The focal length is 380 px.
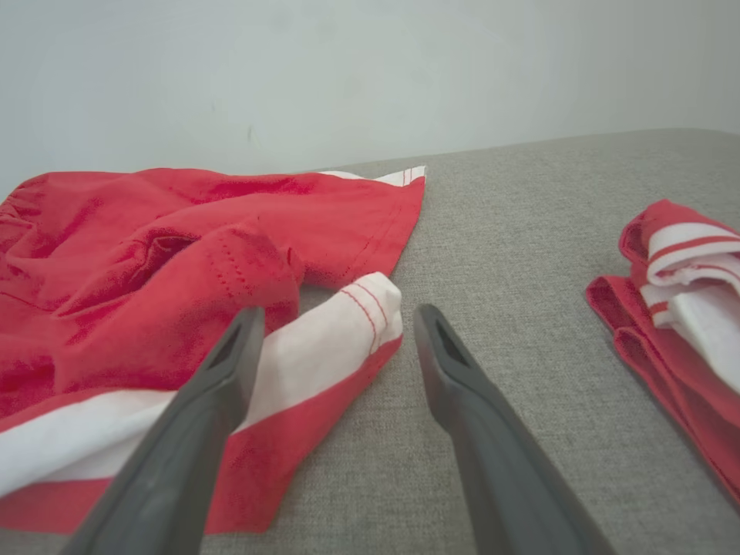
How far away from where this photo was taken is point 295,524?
11.1 cm

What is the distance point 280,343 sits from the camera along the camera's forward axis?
122 millimetres

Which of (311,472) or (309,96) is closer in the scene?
(311,472)

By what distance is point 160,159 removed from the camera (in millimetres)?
474

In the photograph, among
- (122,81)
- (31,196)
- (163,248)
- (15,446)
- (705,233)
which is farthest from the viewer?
(122,81)

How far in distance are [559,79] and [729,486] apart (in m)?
0.452

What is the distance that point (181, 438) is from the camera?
0.217 feet

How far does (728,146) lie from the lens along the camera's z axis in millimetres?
308

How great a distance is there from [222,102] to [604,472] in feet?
1.593

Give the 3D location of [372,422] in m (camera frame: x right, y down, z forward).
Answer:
(0.001, 0.053, 0.135)

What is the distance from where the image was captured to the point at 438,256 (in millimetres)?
206

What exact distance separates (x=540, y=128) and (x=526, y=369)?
41.5cm

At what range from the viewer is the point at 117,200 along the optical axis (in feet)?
0.773

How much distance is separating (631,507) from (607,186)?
0.681ft

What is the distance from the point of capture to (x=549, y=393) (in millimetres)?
138

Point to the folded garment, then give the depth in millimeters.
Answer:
(729, 348), 115 millimeters

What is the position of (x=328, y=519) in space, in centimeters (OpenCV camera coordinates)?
(-1.3, 7.6, 11.2)

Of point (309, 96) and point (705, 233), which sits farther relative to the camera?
point (309, 96)
